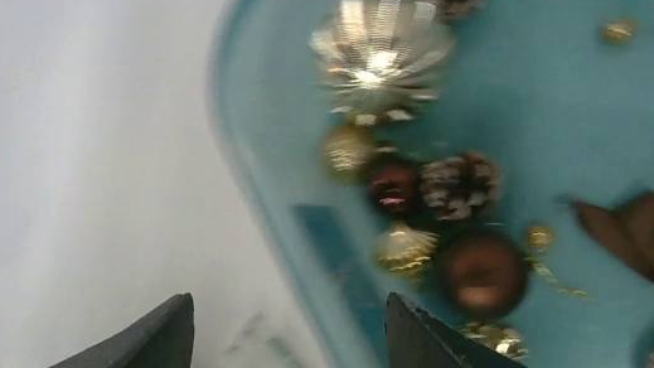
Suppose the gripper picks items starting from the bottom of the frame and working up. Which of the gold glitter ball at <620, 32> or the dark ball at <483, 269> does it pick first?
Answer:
the dark ball
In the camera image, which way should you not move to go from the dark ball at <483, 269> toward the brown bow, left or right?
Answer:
left
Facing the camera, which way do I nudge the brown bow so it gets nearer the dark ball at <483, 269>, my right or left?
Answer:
right
